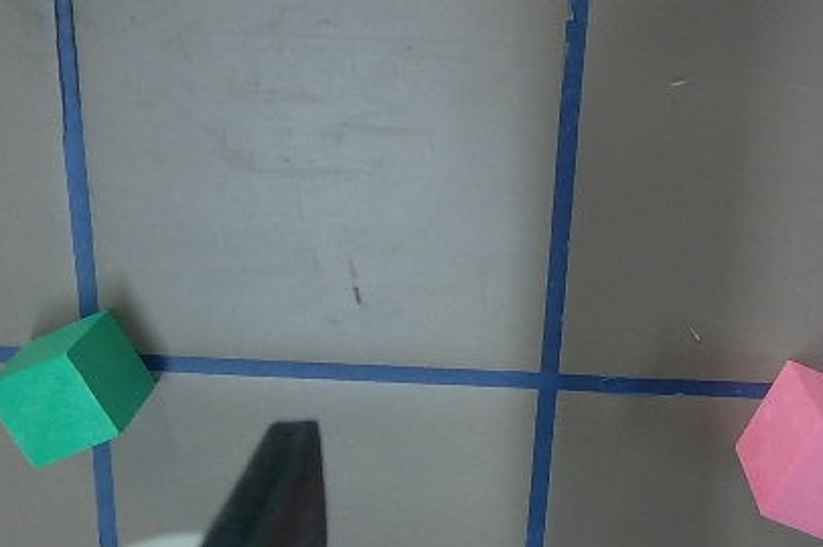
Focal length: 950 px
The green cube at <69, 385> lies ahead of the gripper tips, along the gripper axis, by 27 centimetres.
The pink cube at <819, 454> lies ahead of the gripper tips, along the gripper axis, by 27 centimetres.
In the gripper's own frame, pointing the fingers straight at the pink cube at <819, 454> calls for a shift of 12 centimetres to the right and 14 centimetres down.
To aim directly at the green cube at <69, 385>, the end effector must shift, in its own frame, down.
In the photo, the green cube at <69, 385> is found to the left of the gripper.
